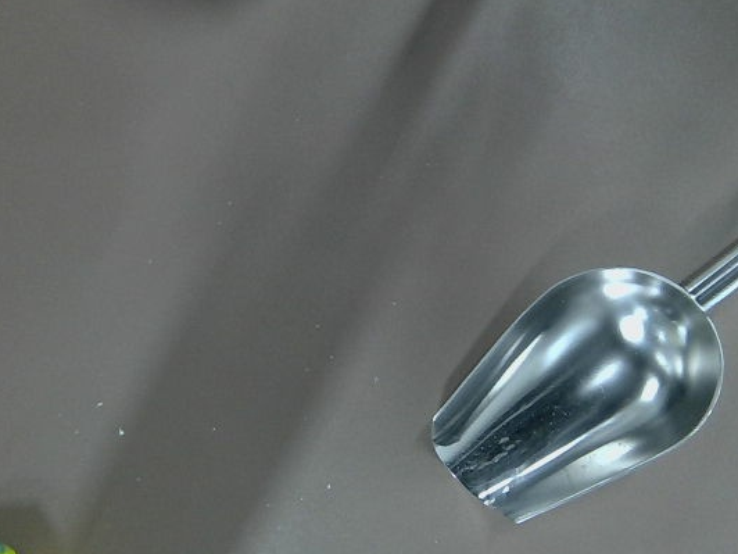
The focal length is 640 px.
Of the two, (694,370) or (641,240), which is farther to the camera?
(641,240)

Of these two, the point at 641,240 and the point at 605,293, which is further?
the point at 641,240

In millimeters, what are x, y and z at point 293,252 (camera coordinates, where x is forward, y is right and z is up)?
(349, -41, 14)

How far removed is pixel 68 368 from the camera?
0.351 metres

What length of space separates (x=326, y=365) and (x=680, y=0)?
27.3 cm

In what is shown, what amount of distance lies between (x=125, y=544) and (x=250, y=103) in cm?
25.1

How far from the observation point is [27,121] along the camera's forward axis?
356mm

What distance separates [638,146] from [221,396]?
0.262 metres

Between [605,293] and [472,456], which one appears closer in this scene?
[605,293]

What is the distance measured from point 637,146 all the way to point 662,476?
0.177 meters

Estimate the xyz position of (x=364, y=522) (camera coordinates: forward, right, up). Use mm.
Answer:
(343, -3, -133)

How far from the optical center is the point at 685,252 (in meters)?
0.343

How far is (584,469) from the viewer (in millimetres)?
323

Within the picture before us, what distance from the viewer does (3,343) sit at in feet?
1.157

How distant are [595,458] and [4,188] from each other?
0.347 metres

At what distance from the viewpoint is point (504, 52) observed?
0.349 meters

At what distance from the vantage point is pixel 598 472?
12.69 inches

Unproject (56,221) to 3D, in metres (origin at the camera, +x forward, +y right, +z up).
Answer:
(0.354, -0.172, 0.030)

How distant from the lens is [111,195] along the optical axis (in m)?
0.353

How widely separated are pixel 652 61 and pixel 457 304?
16.7 centimetres

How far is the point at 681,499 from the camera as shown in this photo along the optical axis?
1.107 feet
